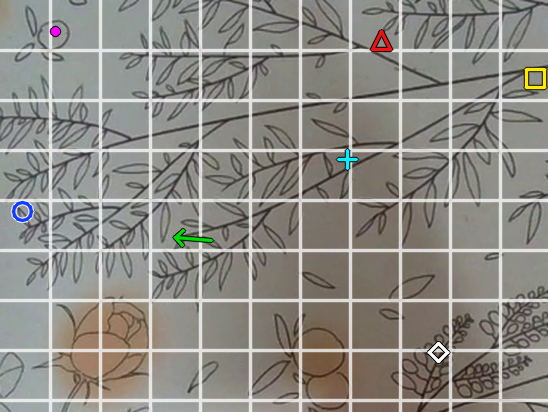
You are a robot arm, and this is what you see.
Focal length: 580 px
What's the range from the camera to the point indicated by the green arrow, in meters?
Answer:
0.120 m
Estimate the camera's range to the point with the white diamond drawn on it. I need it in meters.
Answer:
0.103 m
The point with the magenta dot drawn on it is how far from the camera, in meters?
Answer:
0.130 m
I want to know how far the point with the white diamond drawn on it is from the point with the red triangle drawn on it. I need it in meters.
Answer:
0.060 m
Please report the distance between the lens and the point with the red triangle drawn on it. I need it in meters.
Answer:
0.110 m
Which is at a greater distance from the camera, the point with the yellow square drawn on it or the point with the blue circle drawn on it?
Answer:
the point with the blue circle drawn on it
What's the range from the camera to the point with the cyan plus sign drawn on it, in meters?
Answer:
0.111 m
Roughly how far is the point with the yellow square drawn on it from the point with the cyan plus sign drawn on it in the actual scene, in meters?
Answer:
0.038 m
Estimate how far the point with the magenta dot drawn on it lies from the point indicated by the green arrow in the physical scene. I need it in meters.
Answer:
0.050 m
